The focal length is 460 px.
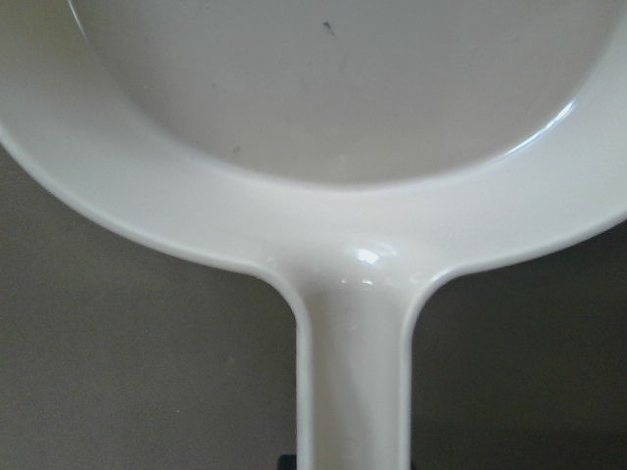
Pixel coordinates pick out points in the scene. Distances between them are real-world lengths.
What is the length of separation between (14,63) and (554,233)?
0.641 feet

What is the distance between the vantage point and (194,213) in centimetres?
16.6

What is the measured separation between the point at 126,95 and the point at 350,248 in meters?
0.099

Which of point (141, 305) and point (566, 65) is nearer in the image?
point (566, 65)

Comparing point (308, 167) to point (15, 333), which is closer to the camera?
point (308, 167)

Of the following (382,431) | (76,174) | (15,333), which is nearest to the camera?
(76,174)

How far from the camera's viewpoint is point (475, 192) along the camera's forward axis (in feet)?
0.563

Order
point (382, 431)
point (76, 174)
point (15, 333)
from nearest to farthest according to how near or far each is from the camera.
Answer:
point (76, 174)
point (382, 431)
point (15, 333)

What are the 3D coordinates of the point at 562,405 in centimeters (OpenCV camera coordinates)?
(11.3, 7.7, 20.7)

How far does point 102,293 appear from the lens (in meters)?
0.201

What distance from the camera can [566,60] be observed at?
16.5 centimetres

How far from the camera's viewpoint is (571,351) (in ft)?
0.653

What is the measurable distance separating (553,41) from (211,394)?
0.203 m

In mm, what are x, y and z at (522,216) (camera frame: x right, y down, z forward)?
(76, -8, 165)

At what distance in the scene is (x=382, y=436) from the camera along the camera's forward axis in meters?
0.183

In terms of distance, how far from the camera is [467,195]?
172 millimetres

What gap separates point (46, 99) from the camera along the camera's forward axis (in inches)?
6.10

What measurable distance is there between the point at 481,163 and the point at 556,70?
4.1cm

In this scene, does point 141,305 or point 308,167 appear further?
point 141,305

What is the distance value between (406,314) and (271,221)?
0.060 m

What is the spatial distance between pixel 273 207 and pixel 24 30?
0.336ft

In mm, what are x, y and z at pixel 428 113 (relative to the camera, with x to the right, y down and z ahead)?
(43, -47, 172)

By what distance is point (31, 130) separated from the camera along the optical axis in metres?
0.150
